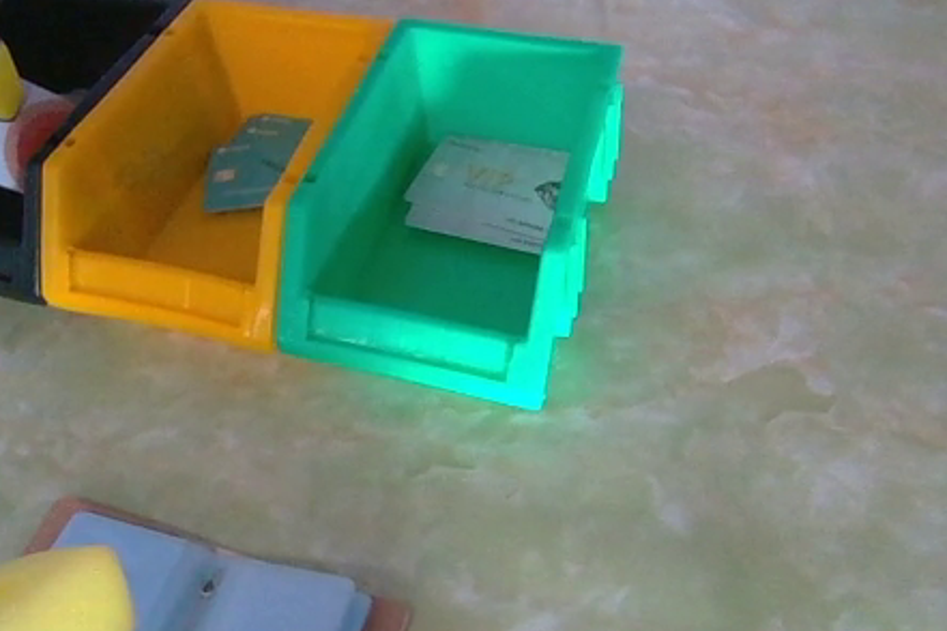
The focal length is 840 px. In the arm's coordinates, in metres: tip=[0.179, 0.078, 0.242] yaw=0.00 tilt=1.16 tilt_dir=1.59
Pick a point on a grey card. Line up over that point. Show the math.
Grey card: at (490, 192)
Spot straight below the gripper: below the picture
Offset right in the picture ≈ -0.034 m
Offset up in the picture ≈ 0.287 m
Picture right, in the arm's axes = (cos(yaw), sin(yaw)) = (cos(0.00), sin(0.00)) = (1.000, 0.000)
Picture up, in the arm's axes = (-sin(yaw), cos(yaw)) = (0.000, 1.000)
Move = offset right × picture right + offset up × picture up = -0.034 × (1.000, 0.000) + 0.287 × (0.000, 1.000) = (-0.034, 0.287) m
New position = tip + move = (0.179, 0.078) + (-0.034, 0.287) = (0.145, 0.365) m
Length of the move = √((-0.034)² + 0.287²) = 0.289 m
Lined up before the move (within 0.02 m)? 0.289 ≥ 0.02, so no
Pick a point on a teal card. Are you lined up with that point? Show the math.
Teal card: at (254, 162)
Spot straight below the gripper: below the picture
Offset right in the picture ≈ -0.169 m
Offset up in the picture ≈ 0.322 m
Picture right, in the arm's axes = (cos(yaw), sin(yaw)) = (cos(0.00), sin(0.00)) = (1.000, 0.000)
Picture up, in the arm's axes = (-sin(yaw), cos(yaw)) = (0.000, 1.000)
Move = offset right × picture right + offset up × picture up = -0.169 × (1.000, 0.000) + 0.322 × (0.000, 1.000) = (-0.169, 0.322) m
New position = tip + move = (0.179, 0.078) + (-0.169, 0.322) = (0.010, 0.400) m
Length of the move = √((-0.169)² + 0.322²) = 0.364 m
Lined up (within 0.02 m)? 0.364 ≥ 0.02, so no
